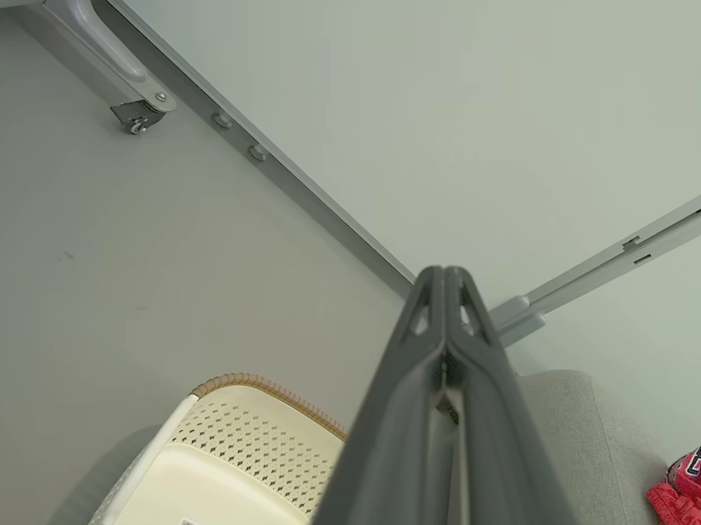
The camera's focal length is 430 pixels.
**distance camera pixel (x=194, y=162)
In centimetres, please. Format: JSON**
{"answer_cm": 78.7}

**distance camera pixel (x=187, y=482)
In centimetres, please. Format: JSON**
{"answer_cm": 51.6}

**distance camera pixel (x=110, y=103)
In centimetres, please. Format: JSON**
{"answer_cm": 71.7}

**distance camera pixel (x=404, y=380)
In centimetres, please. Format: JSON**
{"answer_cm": 7.2}

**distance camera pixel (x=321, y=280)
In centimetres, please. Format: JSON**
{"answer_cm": 84.5}

